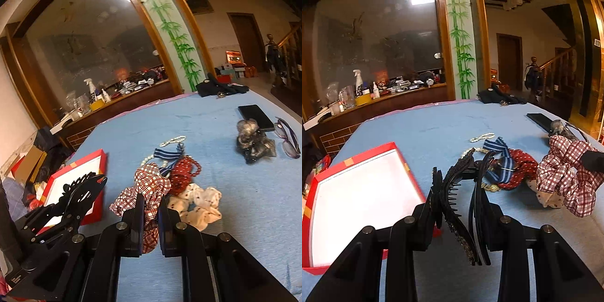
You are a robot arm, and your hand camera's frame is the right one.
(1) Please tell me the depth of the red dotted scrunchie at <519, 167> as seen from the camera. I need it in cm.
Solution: Roughly 23.4 centimetres.
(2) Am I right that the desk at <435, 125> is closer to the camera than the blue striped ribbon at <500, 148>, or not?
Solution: No.
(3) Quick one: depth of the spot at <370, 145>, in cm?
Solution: Roughly 42.0 centimetres.
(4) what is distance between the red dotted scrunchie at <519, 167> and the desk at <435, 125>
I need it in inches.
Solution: Roughly 12.8 inches.
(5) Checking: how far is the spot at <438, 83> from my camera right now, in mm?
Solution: Roughly 844 millimetres.
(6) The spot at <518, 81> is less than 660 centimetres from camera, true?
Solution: Yes.
